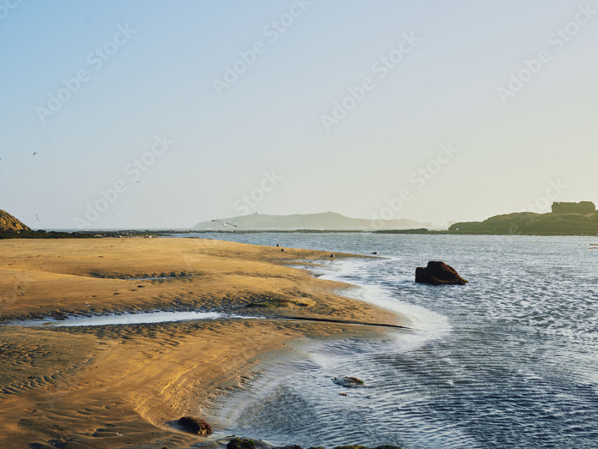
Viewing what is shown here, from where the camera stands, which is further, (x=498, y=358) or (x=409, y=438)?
(x=498, y=358)

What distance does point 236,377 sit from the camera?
33.0 ft

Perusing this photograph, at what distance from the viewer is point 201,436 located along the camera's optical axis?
23.1 feet

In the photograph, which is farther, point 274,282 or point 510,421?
point 274,282

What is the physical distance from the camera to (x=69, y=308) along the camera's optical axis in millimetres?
15232

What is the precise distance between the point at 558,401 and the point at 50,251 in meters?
33.2

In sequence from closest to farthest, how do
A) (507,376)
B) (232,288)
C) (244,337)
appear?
(507,376)
(244,337)
(232,288)

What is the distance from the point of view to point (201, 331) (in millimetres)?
13151

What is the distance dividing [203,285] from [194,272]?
16.9 feet

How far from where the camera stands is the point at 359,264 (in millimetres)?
44952

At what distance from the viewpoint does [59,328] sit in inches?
491

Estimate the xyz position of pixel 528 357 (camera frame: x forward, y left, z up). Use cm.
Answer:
(1236, -607, -351)

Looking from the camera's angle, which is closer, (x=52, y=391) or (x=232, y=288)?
(x=52, y=391)

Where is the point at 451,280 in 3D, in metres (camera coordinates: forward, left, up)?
(29.32, -9.55, -3.50)

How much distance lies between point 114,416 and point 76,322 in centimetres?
742

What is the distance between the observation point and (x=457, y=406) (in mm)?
8769

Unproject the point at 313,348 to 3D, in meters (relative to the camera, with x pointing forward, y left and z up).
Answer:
(12.89, -0.40, -3.36)

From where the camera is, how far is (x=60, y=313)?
14.6 metres

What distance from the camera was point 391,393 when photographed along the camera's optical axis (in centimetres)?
939

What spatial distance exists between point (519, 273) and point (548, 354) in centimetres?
2811

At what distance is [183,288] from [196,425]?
1389cm

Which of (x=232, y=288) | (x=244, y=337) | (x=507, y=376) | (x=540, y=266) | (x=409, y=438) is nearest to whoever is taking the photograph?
(x=409, y=438)

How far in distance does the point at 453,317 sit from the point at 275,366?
32.7ft
